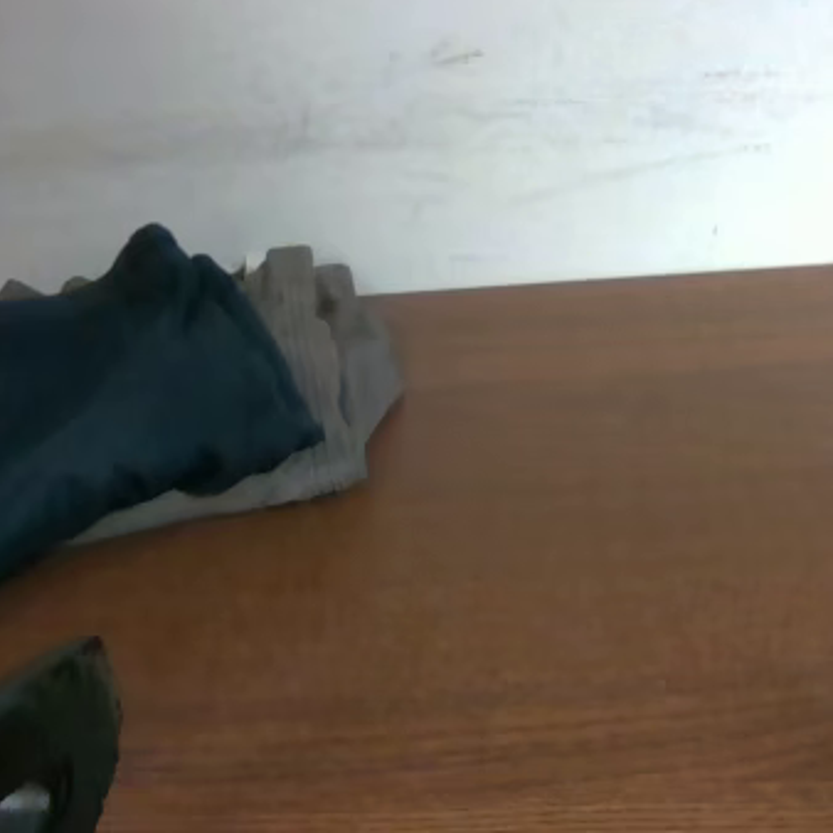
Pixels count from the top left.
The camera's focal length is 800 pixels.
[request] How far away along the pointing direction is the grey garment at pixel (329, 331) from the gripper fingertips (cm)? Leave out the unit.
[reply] 40.3
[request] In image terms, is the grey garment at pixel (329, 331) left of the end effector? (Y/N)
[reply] Y
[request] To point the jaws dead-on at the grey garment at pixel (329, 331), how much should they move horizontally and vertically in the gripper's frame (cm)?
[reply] 11.6 left and 11.8 down
